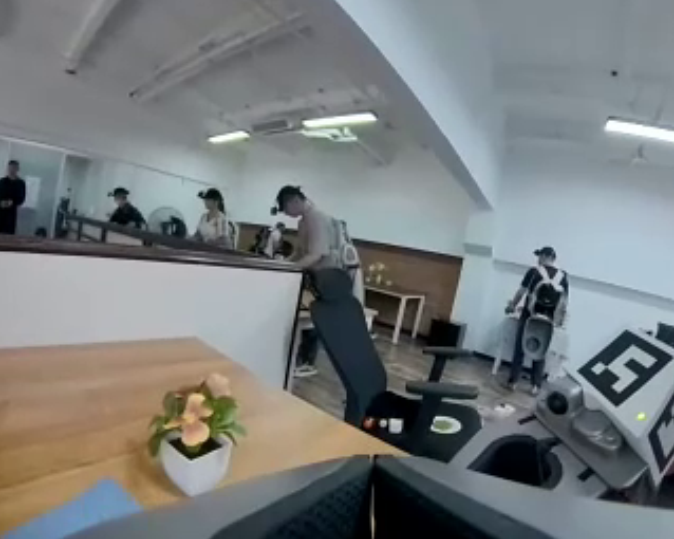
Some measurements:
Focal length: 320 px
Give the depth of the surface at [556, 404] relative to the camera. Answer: 19 centimetres
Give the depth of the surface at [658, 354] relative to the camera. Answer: 14 centimetres
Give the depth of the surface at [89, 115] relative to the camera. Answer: 467 centimetres
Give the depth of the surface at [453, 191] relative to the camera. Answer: 451 centimetres
